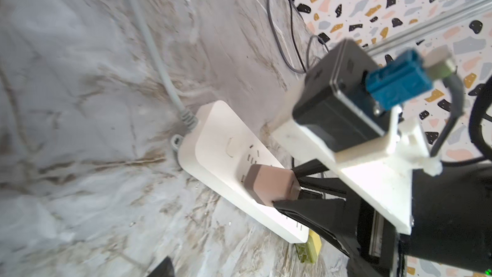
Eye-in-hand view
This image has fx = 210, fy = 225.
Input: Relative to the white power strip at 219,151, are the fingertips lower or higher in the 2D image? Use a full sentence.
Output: In the 2D image, the fingertips appear lower than the white power strip at 219,151.
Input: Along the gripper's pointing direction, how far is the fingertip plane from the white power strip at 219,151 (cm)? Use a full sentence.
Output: The approach depth from the fingertips to the white power strip at 219,151 is about 11.4 cm.
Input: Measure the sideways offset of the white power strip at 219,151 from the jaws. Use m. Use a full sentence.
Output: Compared with the fingertips, the white power strip at 219,151 sits off to the side by 0.039 m to the left.
